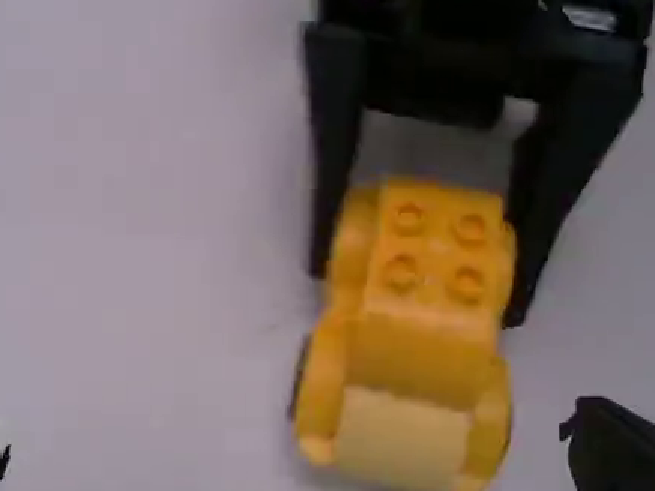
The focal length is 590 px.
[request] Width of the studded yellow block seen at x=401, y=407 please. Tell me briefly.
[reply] It's about 52 mm across.
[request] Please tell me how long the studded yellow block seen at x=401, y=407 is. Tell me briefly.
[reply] Looks like 91 mm.
